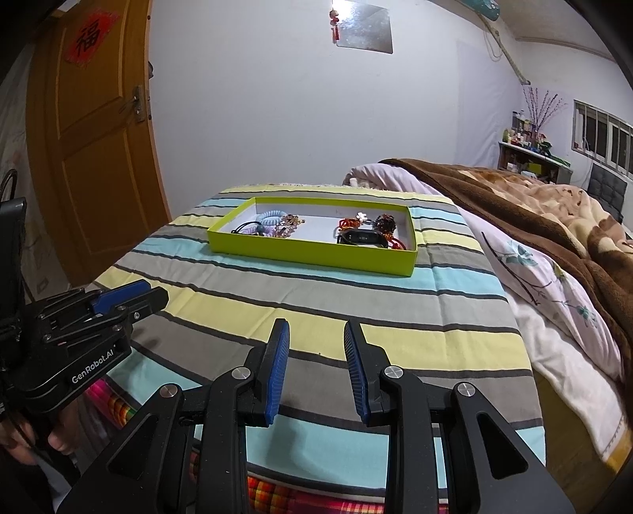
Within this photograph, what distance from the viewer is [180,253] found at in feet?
1.117

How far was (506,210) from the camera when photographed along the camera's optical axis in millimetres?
531

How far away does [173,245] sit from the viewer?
364 millimetres

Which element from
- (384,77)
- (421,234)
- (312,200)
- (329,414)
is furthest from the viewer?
(384,77)

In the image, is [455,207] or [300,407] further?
[455,207]

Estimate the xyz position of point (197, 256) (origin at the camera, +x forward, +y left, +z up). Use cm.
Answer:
(32.9, 17.2, 1.4)

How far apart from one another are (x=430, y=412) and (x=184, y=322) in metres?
0.234

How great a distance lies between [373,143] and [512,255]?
1296 millimetres

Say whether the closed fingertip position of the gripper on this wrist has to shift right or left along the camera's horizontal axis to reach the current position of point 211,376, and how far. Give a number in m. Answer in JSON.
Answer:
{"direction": "left", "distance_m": 0.084}

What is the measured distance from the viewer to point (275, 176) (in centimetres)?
139.4

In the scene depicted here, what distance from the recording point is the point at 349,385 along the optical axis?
165 millimetres

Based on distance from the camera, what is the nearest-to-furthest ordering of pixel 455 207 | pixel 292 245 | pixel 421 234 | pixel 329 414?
pixel 329 414, pixel 292 245, pixel 421 234, pixel 455 207

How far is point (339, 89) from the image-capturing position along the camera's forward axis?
1.172 metres

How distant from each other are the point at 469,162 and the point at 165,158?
7.514ft

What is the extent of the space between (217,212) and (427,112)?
1659 millimetres

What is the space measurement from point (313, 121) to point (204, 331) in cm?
139.5

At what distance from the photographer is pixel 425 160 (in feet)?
5.118

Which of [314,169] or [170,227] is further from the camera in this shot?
[314,169]

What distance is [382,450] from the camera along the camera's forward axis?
118mm

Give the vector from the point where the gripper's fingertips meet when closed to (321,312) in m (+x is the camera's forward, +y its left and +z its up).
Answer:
(0.103, -0.005, -0.009)

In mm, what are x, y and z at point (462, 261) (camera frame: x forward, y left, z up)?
(285, -199, 6)

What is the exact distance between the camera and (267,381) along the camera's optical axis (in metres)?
0.077

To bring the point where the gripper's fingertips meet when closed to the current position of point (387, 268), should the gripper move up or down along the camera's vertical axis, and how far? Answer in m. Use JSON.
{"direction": "up", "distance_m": 0.034}

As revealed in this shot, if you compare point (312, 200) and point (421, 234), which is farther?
point (312, 200)

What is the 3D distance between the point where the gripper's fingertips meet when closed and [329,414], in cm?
6.9

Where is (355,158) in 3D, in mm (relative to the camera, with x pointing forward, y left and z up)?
(1447, -265, 688)

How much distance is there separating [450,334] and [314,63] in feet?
4.936
